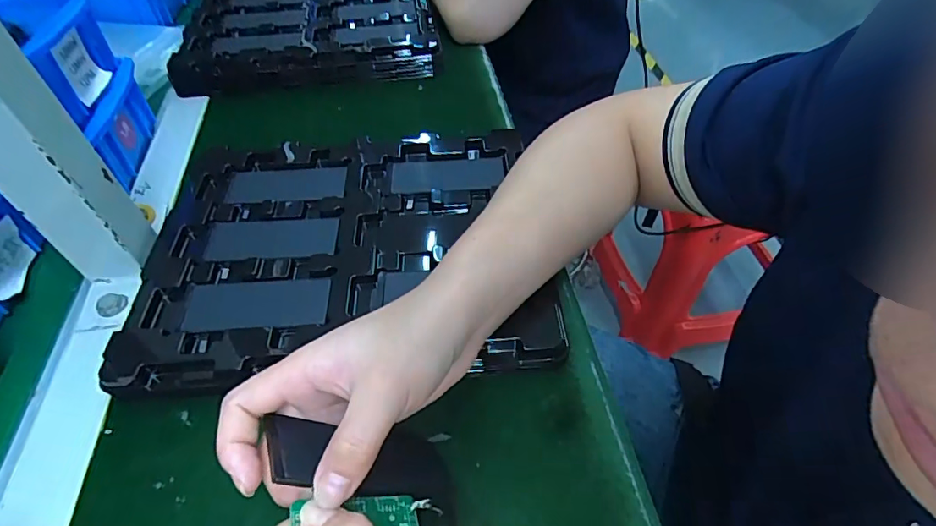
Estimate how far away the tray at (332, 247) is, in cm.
36.0
